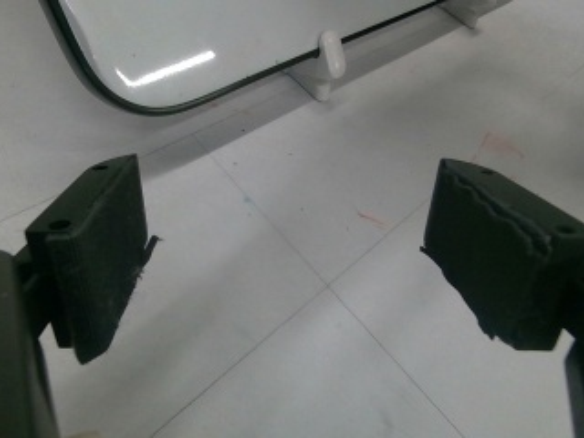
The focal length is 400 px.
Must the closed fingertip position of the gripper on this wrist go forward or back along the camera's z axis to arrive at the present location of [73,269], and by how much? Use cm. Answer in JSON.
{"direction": "back", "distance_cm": 3.8}

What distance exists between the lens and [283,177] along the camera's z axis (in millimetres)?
184

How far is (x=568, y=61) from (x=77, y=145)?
0.36 meters

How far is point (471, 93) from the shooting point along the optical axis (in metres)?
0.27

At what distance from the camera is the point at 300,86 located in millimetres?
222

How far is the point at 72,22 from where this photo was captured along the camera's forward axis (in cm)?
12.3

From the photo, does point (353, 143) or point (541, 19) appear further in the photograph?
point (541, 19)

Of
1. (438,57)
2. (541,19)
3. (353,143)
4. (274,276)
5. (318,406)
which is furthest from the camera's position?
(541,19)

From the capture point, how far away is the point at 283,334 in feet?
0.48

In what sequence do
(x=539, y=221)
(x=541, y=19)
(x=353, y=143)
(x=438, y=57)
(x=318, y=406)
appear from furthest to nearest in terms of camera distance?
(x=541, y=19), (x=438, y=57), (x=353, y=143), (x=318, y=406), (x=539, y=221)

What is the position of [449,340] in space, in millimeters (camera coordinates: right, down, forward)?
(63, 49, 164)

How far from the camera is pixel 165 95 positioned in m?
0.15

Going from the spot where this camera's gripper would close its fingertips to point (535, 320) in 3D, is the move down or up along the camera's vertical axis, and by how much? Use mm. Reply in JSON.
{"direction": "down", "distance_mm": 24}

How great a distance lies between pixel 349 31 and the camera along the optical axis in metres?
0.21

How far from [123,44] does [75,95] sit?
5.8 centimetres

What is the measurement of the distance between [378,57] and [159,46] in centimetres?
16.0

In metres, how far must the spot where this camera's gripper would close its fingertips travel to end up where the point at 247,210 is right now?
0.06

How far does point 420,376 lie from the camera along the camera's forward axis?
0.498 ft

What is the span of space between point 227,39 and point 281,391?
138mm

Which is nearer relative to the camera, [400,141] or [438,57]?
[400,141]

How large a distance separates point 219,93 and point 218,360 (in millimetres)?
106

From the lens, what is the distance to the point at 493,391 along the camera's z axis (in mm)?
157

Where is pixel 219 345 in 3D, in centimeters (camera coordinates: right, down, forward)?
(-2.5, 4.4, 13.7)

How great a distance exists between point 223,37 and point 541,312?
0.14m

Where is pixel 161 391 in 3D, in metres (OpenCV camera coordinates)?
(-0.042, 0.055, 0.124)

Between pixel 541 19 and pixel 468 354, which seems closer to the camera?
pixel 468 354

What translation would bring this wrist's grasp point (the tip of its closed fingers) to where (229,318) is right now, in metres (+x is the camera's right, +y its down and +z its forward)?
(-0.020, 0.041, 0.035)
